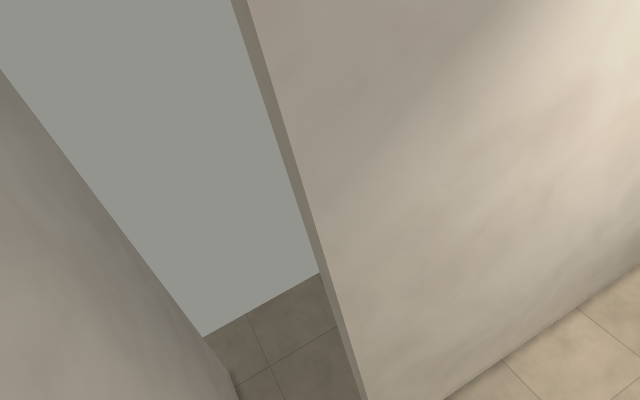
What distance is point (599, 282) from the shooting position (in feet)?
6.834

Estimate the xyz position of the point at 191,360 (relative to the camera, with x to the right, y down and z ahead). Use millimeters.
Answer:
(-485, 605, 1552)

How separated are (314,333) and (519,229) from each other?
1330 millimetres

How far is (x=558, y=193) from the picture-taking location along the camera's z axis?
138.4cm

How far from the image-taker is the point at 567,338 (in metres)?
2.008

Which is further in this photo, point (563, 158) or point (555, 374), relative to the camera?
point (555, 374)

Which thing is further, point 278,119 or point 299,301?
point 299,301

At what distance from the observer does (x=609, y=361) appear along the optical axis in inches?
74.54

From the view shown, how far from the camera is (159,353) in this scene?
3.978 ft

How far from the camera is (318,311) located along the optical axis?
7.916 ft

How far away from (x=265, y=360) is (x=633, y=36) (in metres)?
2.085

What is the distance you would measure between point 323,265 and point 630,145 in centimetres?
120.0

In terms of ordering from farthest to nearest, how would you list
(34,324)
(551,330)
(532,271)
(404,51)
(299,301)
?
1. (299,301)
2. (551,330)
3. (532,271)
4. (404,51)
5. (34,324)

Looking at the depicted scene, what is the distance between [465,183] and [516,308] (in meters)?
0.927

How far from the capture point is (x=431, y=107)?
0.904m

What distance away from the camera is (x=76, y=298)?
0.853 meters

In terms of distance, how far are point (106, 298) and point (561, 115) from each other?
130.3 cm

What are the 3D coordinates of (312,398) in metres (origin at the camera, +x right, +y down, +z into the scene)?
(-0.037, 0.987, 2.046)

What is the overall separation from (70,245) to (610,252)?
2.173 metres

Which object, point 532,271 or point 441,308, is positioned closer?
point 441,308

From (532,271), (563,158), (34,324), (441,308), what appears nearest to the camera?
(34,324)

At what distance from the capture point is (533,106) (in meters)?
1.071

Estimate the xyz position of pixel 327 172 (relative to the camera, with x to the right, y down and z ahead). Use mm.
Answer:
(16, -58, 863)
